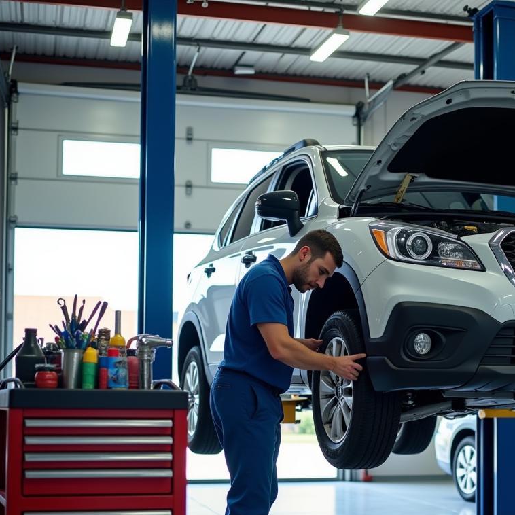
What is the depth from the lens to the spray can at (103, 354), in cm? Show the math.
Edges: (104, 328), (100, 388)
True size across the line of sight ≈ 20.0 cm
Size in pixels = sqrt((104 - 100)^2 + (388 - 328)^2) = 60 px
Focal length ≈ 890 px
Distance = focal length * true size / size in pixels = 890 * 20.0 / 60 = 296.7 cm
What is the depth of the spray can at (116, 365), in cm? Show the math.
Edges: (117, 347), (118, 389)
True size across the line of sight ≈ 13.7 cm
Size in pixels = sqrt((118 - 117)^2 + (389 - 347)^2) = 42 px
Distance = focal length * true size / size in pixels = 890 * 13.7 / 42 = 290.3 cm
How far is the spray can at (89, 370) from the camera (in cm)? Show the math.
Edges: (90, 346), (88, 389)
True size across the line of sight ≈ 14.1 cm
Size in pixels = sqrt((90 - 88)^2 + (389 - 346)^2) = 43 px
Distance = focal length * true size / size in pixels = 890 * 14.1 / 43 = 291.8 cm
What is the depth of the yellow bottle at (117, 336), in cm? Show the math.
Edges: (121, 312), (118, 353)
True size across the line of sight ≈ 14.2 cm
Size in pixels = sqrt((121 - 118)^2 + (353 - 312)^2) = 41 px
Distance = focal length * true size / size in pixels = 890 * 14.2 / 41 = 308.2 cm
